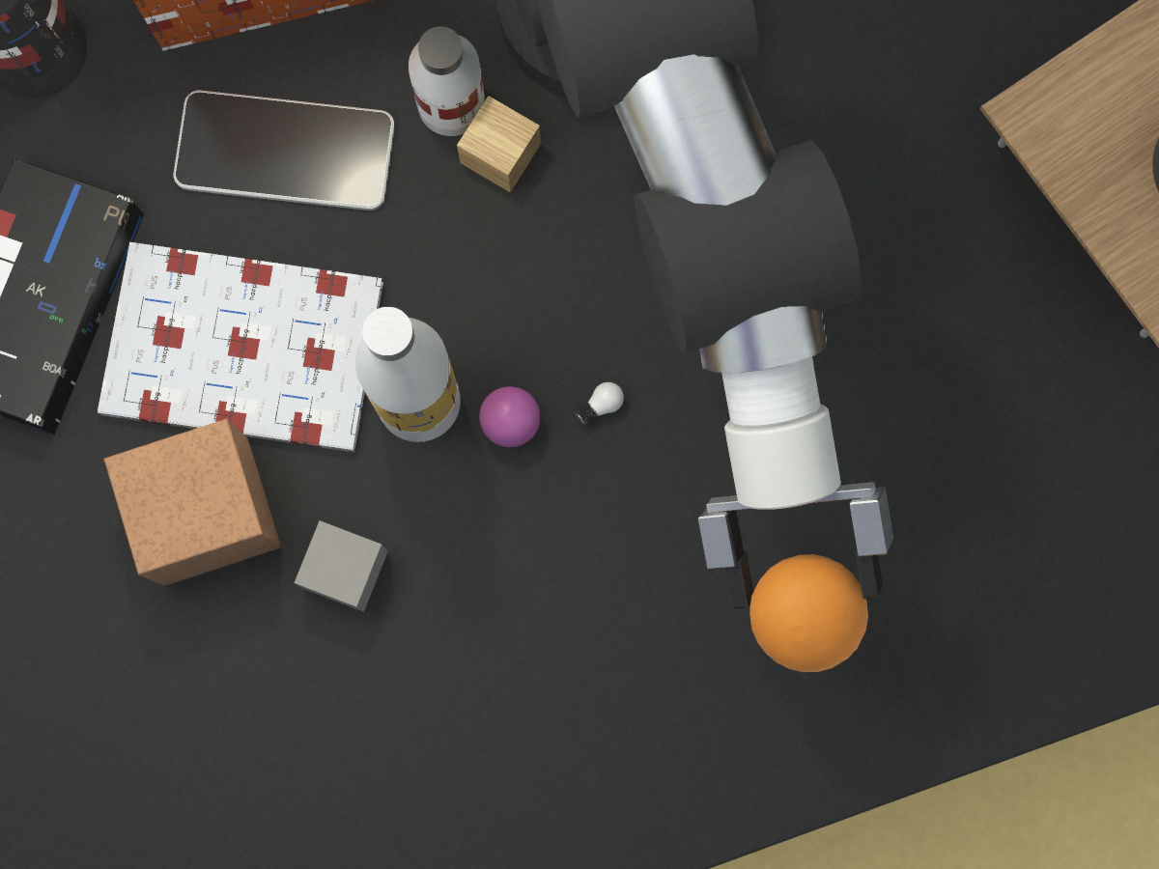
**Could you estimate how far the book @ (239, 346) is from the camera (centimeters)?**
141 cm

**Checking: how far is the box @ (192, 503) from my camera right now (centimeters)?**
132 cm

**What is the true 3D distance from the block @ (498, 144) to the bottle @ (407, 376) (centimeters)?**
24 cm

**Estimate the real-world distance between point (112, 646) and the box @ (192, 503). Answer in centimeters.**
14 cm

